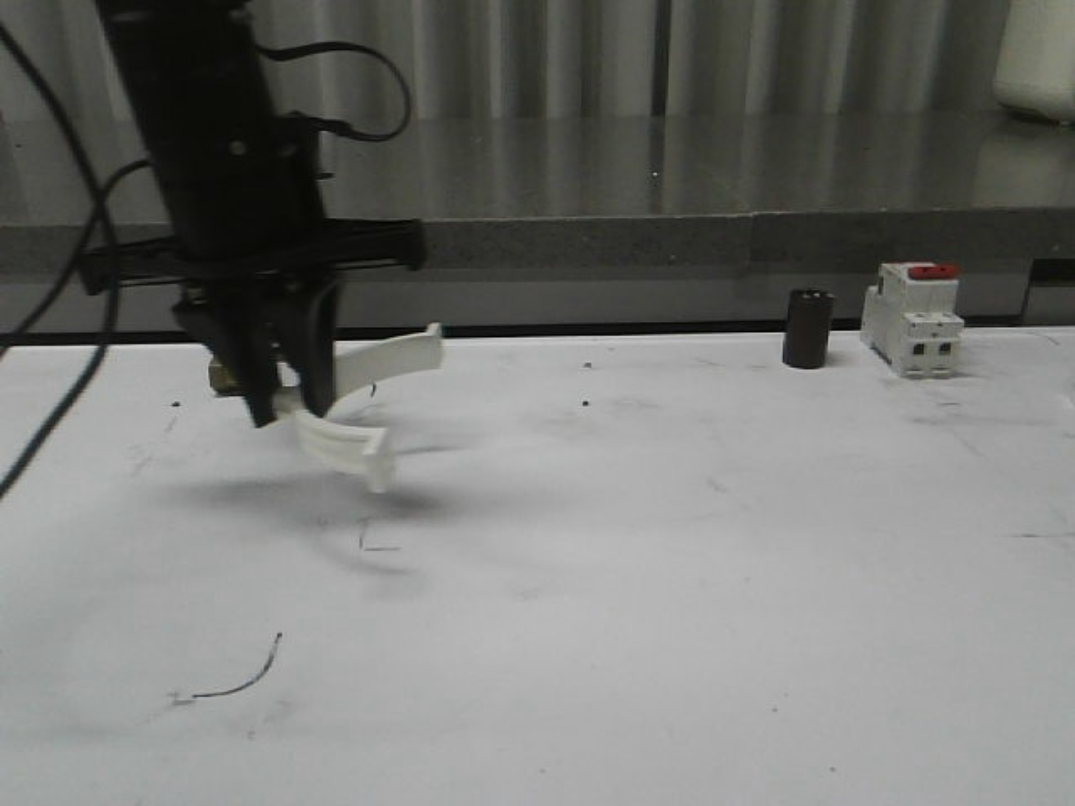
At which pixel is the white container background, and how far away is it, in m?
(1035, 68), 1.014 m
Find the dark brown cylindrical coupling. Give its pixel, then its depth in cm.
(808, 329), 57.7 cm
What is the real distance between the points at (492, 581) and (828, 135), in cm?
107.6
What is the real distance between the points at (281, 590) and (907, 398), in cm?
41.3
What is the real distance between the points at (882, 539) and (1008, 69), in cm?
93.8
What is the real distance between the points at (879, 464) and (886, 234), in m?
0.232
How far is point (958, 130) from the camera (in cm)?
128.5
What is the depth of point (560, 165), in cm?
122.7
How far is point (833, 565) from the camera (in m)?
0.388
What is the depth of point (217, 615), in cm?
35.8
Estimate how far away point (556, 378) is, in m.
0.590
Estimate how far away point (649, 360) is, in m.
0.617
